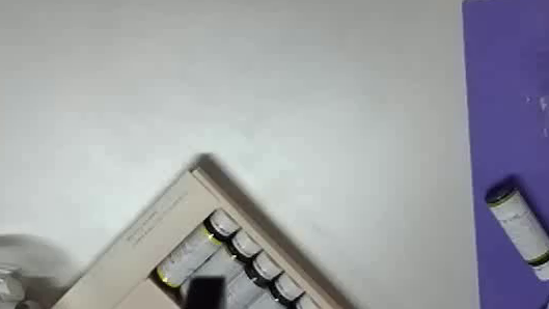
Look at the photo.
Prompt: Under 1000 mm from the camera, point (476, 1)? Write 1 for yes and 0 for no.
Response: 1

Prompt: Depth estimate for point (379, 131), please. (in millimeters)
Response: 576 mm

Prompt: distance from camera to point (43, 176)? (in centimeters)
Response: 61.0 cm

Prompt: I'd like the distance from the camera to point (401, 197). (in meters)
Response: 0.585 m

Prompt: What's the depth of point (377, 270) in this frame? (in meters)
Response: 0.601 m

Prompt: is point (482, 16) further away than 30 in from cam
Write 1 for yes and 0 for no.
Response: 0

